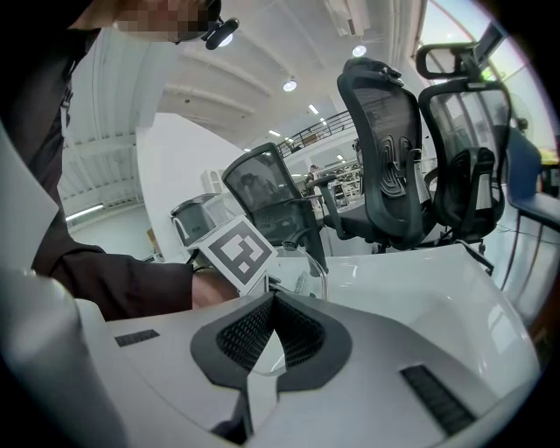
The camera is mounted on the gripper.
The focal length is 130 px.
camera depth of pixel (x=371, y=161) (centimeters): 39.2
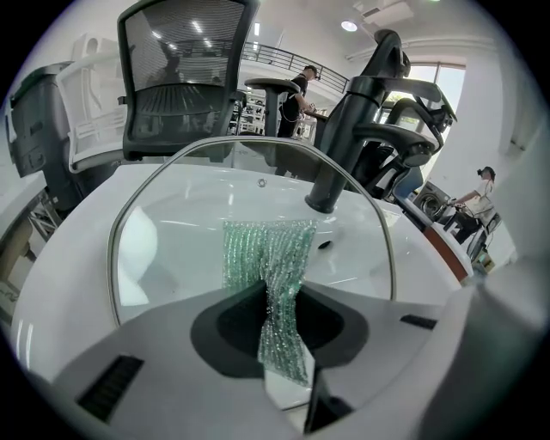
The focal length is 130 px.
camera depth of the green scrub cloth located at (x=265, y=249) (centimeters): 10.2
